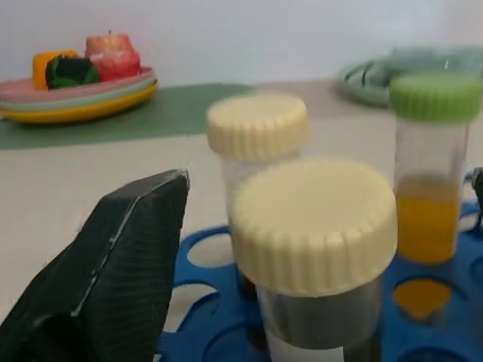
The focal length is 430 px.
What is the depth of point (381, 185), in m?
0.09
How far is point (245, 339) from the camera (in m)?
0.15
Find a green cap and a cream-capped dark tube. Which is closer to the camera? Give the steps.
Green cap: at (424, 97), depth ≈ 15.2 cm
Cream-capped dark tube: at (311, 220), depth ≈ 7.8 cm
Compare the depths: 7.8 < 15.2
Closer to the camera: cream-capped dark tube
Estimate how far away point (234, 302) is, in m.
0.16
